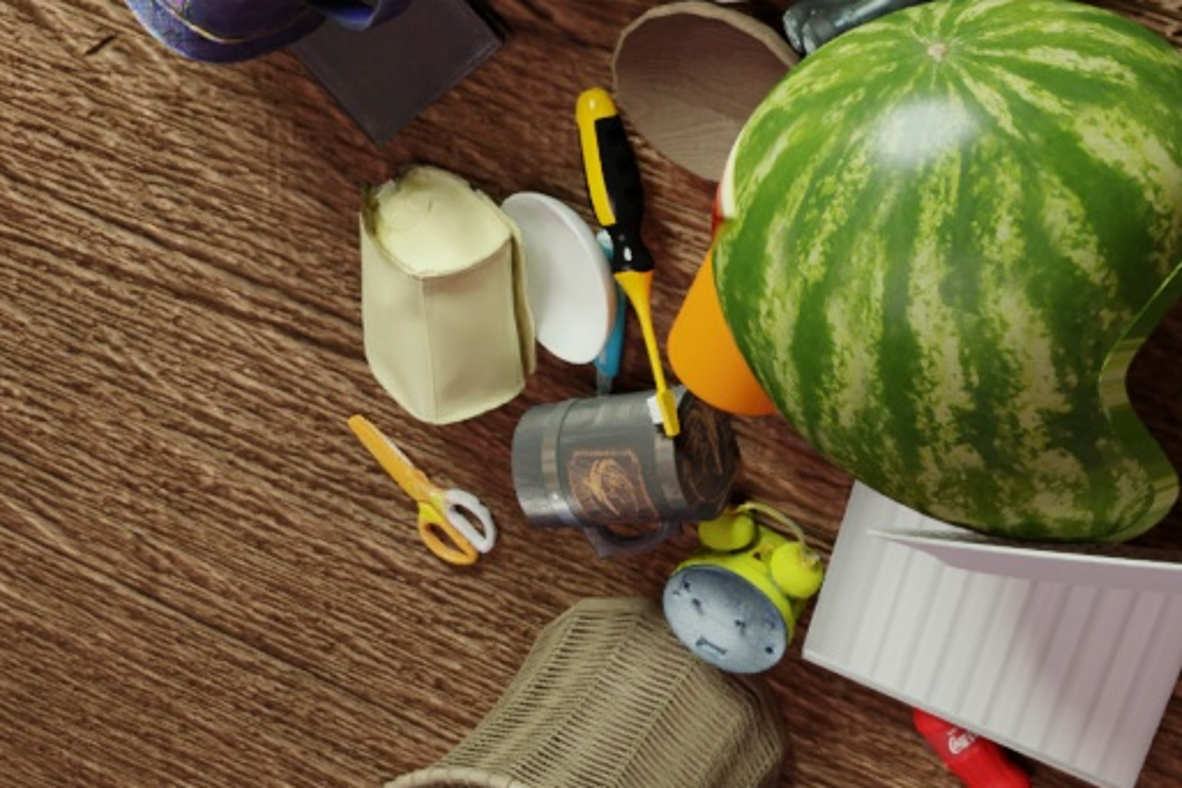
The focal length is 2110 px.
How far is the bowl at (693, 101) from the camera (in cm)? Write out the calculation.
Edge pixels: (755, 17), (662, 157)
Actual size across the line of sight ≈ 8.8 cm
Size in pixels = √((755 - 662)² + (157 - 17)²) = 168 px
Distance from the camera = focal length · actual size / size in pixels = 2110 · 8.8 / 168 = 110.5 cm
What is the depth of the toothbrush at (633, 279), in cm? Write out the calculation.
Edge pixels: (593, 89), (668, 435)
Actual size across the line of sight ≈ 19.5 cm
Size in pixels = √((668 - 593)² + (435 - 89)²) = 354 px
Distance from the camera = focal length · actual size / size in pixels = 2110 · 19.5 / 354 = 116.2 cm
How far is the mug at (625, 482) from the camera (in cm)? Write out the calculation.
Edge pixels: (511, 465), (739, 465)
Actual size across the line of sight ≈ 13.5 cm
Size in pixels = 739 - 511 = 228 px
Distance from the camera = focal length · actual size / size in pixels = 2110 · 13.5 / 228 = 124.9 cm
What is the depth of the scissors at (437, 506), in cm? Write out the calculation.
Edge pixels: (352, 416), (482, 556)
Actual size across the line of sight ≈ 12.5 cm
Size in pixels = √((482 - 352)² + (556 - 416)²) = 191 px
Distance from the camera = focal length · actual size / size in pixels = 2110 · 12.5 / 191 = 138.1 cm
